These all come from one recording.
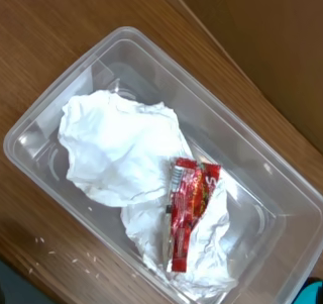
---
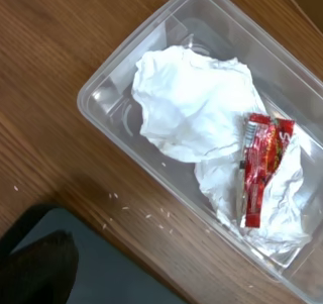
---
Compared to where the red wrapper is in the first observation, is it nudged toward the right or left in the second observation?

right

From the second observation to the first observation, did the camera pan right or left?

right

